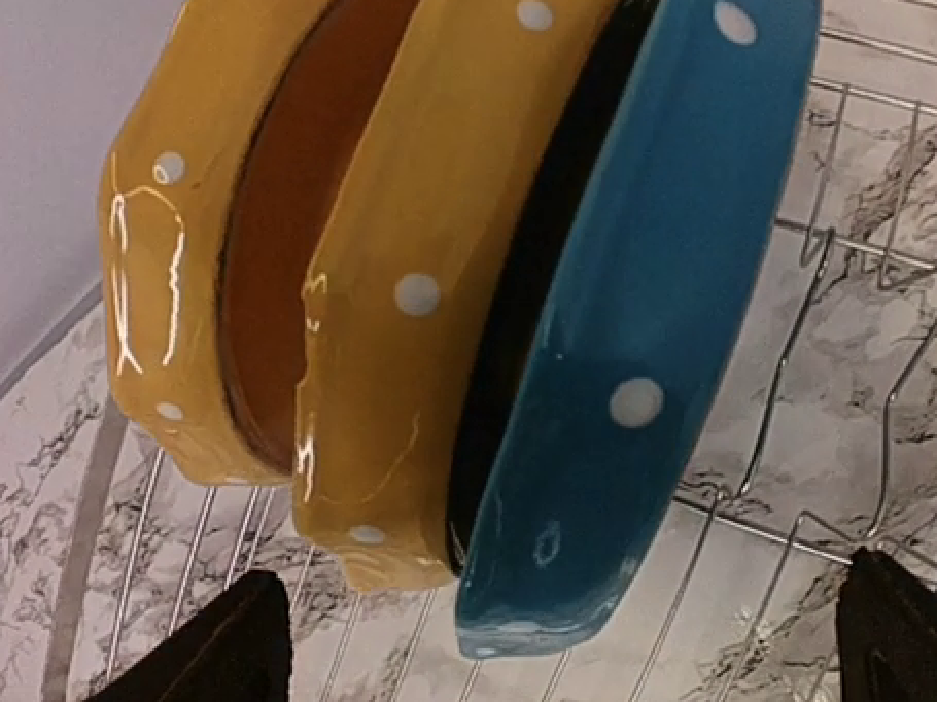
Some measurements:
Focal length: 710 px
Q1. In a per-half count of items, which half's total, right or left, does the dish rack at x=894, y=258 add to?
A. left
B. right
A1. B

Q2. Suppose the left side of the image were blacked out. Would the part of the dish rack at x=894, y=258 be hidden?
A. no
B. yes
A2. A

